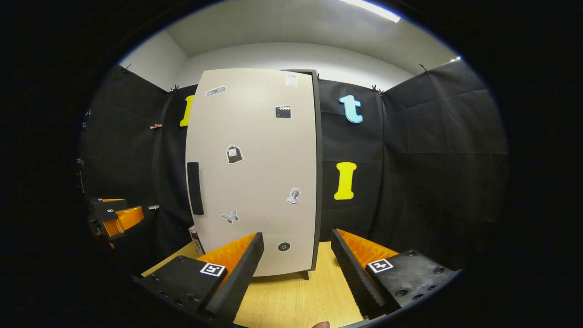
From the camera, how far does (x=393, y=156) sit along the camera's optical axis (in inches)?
35.17

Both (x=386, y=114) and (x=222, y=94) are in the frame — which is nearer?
(x=222, y=94)

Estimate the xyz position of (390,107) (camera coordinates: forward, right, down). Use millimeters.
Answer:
(899, 796, -555)

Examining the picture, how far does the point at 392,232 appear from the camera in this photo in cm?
77.5

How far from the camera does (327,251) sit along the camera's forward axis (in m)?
0.659

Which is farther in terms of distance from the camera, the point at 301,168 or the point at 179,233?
the point at 179,233

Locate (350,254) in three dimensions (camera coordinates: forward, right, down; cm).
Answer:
(8.4, 4.3, 7.3)

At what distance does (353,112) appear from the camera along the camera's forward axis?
964mm

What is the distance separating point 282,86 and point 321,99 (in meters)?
0.730

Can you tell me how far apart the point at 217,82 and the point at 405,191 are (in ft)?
3.692

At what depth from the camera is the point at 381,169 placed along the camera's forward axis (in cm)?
100.7

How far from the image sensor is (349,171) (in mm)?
978

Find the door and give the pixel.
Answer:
(255, 173)

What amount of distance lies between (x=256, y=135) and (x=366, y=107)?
1080 millimetres

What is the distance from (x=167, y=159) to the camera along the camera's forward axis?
67.3 centimetres

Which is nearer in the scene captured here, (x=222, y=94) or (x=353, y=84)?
(x=222, y=94)

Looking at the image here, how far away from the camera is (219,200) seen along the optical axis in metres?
0.273

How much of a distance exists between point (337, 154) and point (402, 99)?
2.361 ft
